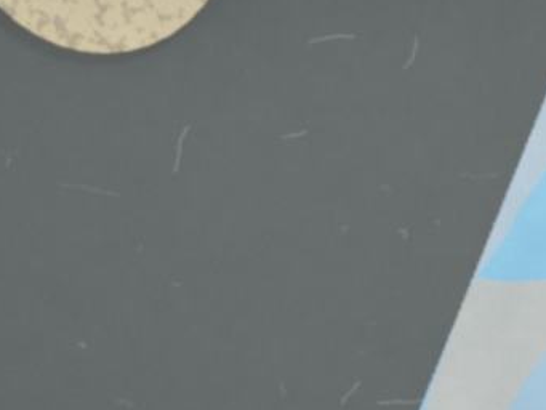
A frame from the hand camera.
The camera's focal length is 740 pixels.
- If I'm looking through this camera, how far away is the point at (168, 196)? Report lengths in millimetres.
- That's 295 millimetres.
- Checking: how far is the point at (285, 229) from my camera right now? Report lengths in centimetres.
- Somewhere near 30.1 centimetres.
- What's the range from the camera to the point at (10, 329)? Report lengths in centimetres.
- Somewhere near 31.4 centimetres.
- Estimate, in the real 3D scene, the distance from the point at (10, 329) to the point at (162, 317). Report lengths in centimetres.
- Roughly 6.3 centimetres in a straight line.
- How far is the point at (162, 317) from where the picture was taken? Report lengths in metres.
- I'd estimate 0.313 metres.
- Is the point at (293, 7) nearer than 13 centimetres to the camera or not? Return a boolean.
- False
